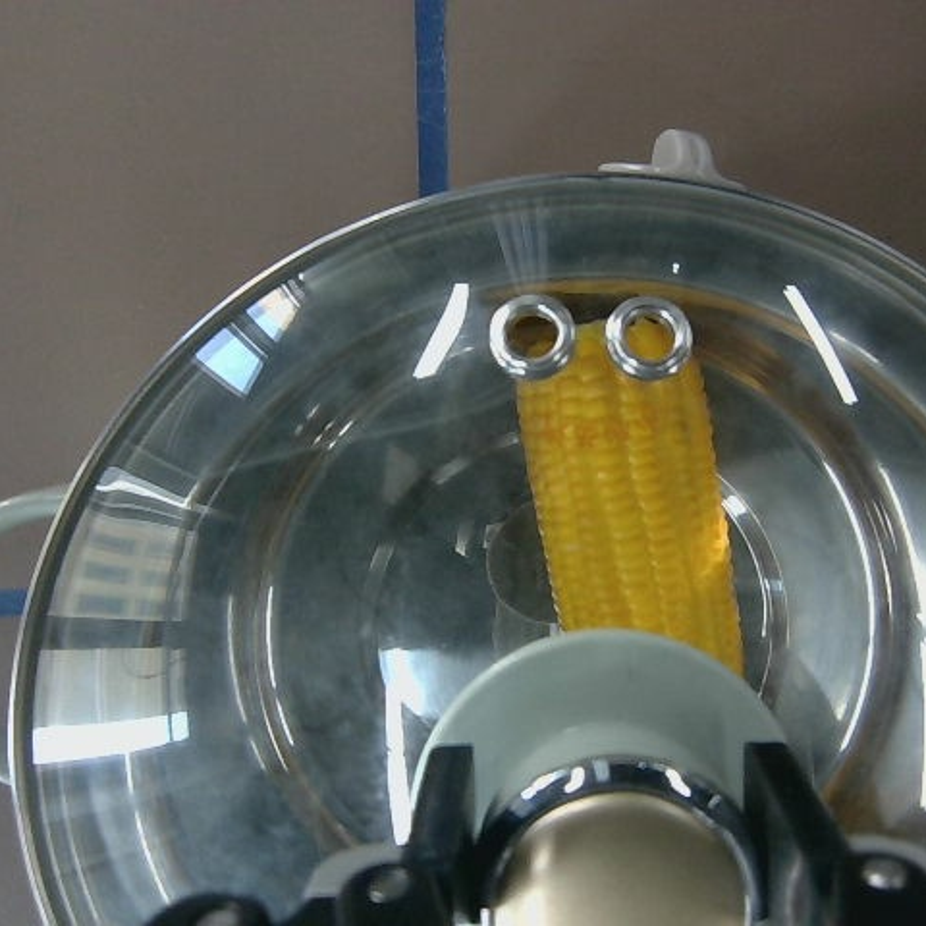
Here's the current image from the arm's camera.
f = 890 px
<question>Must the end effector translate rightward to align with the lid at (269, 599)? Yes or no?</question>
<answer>no</answer>
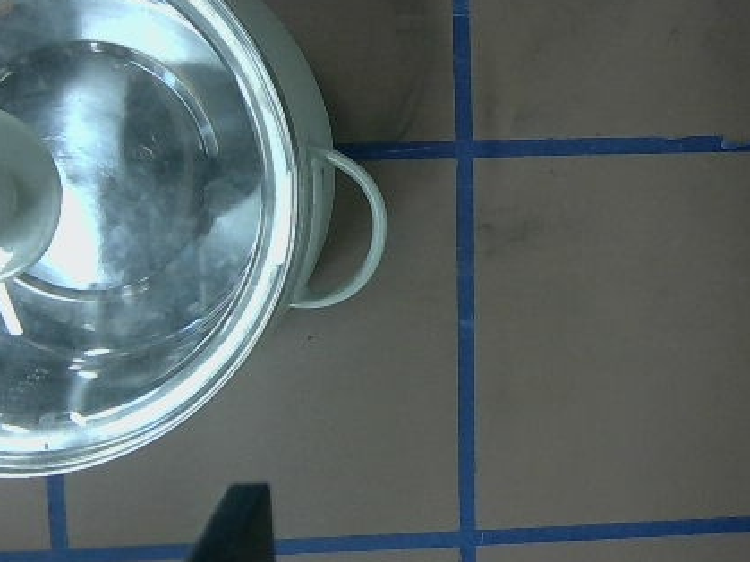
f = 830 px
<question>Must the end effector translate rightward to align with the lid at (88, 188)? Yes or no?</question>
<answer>no</answer>
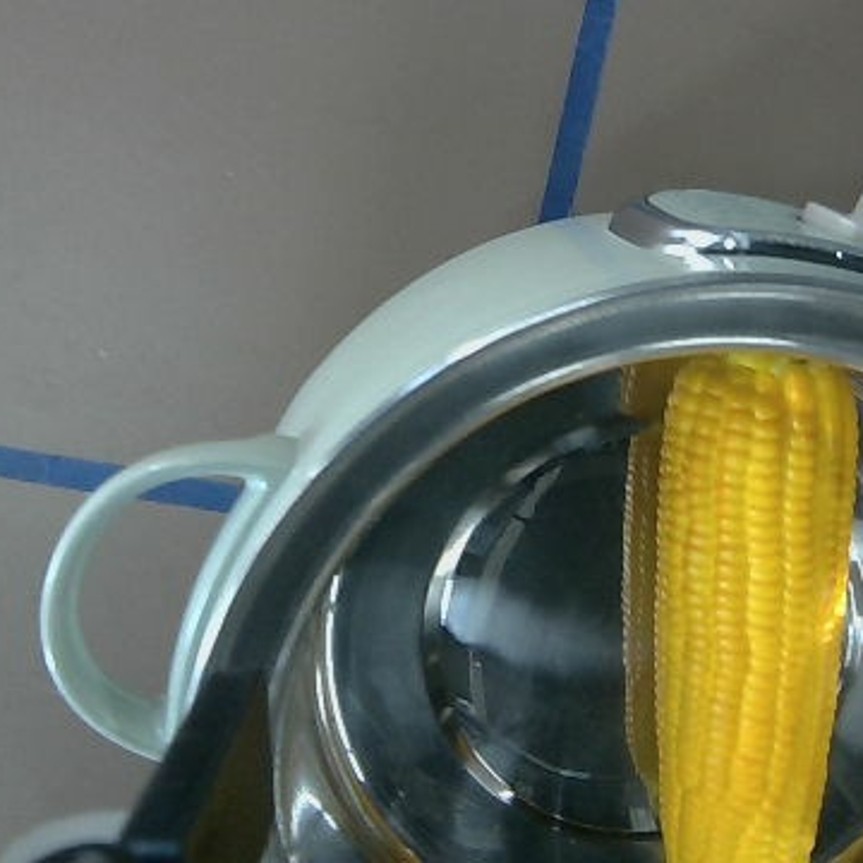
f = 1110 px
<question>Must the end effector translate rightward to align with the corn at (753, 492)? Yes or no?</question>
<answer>yes</answer>
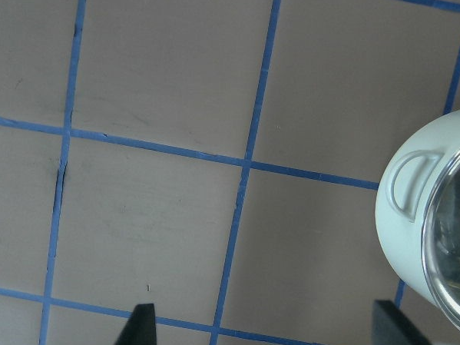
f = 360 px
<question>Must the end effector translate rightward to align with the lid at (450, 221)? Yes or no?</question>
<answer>yes</answer>
